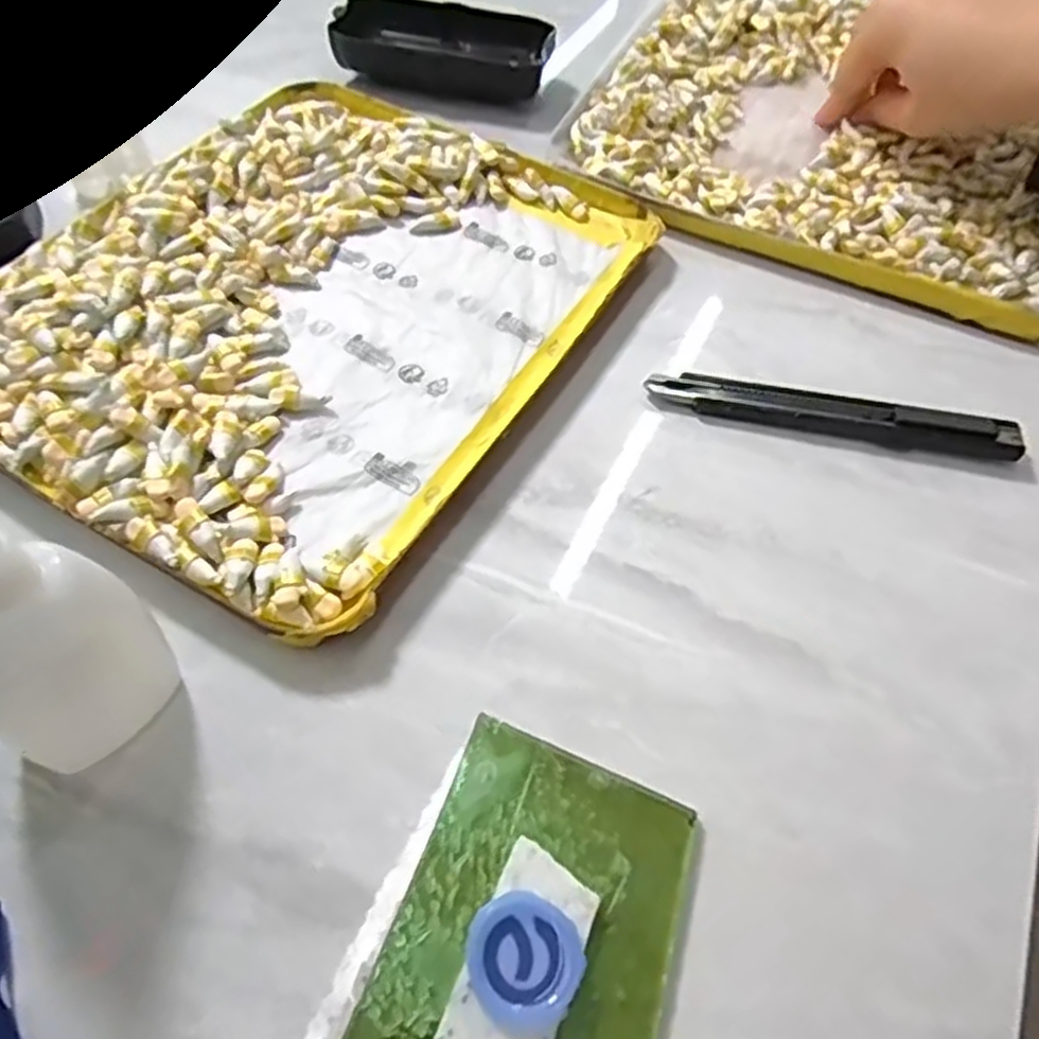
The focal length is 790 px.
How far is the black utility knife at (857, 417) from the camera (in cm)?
29.0
